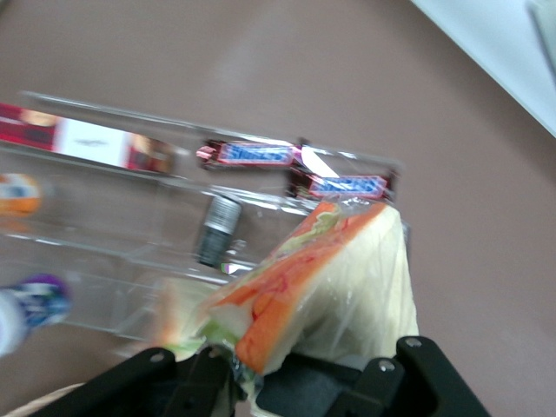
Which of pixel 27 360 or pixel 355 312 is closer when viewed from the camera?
pixel 355 312

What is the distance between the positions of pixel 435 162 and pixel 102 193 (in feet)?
1.567

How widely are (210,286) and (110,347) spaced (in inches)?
10.71

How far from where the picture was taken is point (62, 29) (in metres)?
0.468

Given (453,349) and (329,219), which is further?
(453,349)

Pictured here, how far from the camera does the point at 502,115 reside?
1.562 ft

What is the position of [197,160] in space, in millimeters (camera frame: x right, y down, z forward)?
(-119, -69, 472)

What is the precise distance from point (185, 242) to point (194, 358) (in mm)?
383

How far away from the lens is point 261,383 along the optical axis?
0.099 metres

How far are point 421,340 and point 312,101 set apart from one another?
1.359 ft

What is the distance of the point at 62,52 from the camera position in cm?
46.9

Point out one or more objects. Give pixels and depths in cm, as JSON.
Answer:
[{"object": "sandwich", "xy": [334, 278], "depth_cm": 12.6}]

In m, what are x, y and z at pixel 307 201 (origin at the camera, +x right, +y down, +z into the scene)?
(0.033, -0.009, 0.441)

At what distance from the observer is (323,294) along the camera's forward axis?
0.396ft

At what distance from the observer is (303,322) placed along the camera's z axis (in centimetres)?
11.3

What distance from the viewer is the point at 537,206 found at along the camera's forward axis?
48.0cm

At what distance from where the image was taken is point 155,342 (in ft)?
0.837

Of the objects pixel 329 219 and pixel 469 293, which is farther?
pixel 469 293
